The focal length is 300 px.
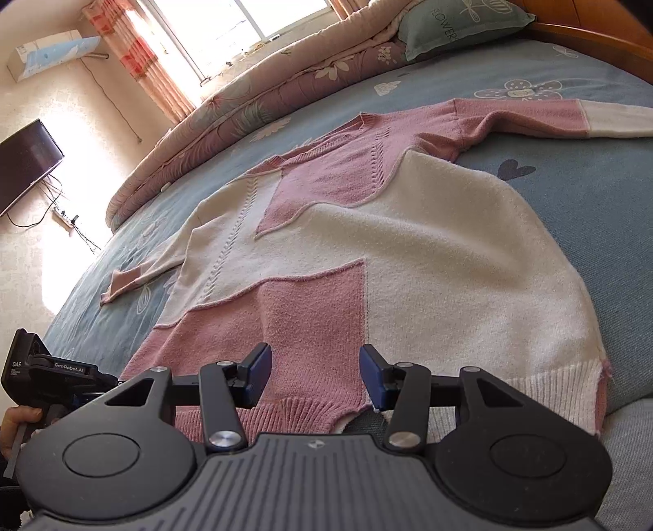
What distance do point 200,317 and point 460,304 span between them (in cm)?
26.3

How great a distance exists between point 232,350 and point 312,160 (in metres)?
0.351

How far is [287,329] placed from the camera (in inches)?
9.71

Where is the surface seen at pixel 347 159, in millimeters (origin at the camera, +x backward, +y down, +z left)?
(-406, -172, -44)

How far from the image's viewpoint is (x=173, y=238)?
0.561 meters

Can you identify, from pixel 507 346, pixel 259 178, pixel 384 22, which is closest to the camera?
pixel 507 346

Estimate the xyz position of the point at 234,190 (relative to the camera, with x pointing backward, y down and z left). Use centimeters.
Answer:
(-51.9, -16.3, 14.7)

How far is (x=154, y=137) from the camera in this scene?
242.2cm

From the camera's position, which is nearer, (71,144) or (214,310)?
(214,310)

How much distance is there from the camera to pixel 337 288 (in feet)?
0.818

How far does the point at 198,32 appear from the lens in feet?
6.294

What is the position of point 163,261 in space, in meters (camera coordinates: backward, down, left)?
(-0.503, -0.035, 0.276)

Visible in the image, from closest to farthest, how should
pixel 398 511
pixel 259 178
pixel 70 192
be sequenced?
pixel 398 511 < pixel 259 178 < pixel 70 192

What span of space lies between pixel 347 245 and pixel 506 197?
14.7 centimetres

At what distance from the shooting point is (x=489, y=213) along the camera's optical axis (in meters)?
0.199

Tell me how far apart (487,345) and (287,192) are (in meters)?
0.345

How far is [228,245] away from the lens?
1.351ft

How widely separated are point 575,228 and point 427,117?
296 millimetres

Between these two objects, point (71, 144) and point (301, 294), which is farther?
point (71, 144)

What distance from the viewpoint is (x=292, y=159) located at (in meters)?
0.515

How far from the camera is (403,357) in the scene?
0.603 ft

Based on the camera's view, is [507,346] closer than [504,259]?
Yes

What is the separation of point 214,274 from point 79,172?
2258mm
